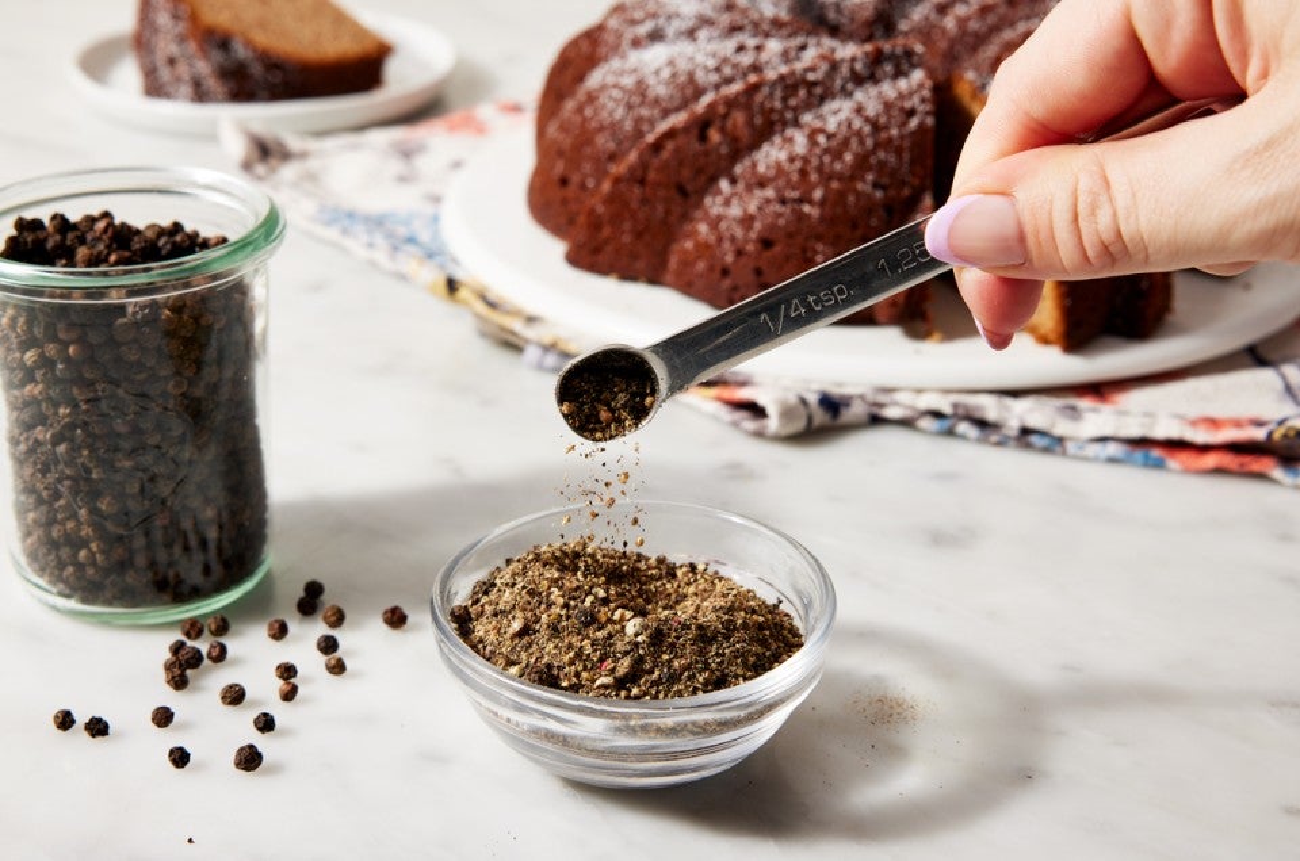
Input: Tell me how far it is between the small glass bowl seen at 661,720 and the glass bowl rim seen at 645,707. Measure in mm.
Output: 5 mm
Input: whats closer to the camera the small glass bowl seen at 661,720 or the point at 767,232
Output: the small glass bowl seen at 661,720
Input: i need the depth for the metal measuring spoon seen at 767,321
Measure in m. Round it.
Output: 0.41 m
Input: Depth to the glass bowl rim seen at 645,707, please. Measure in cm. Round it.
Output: 37 cm
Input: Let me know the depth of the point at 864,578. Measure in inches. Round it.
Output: 18 in
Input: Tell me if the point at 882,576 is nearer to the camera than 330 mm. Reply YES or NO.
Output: NO
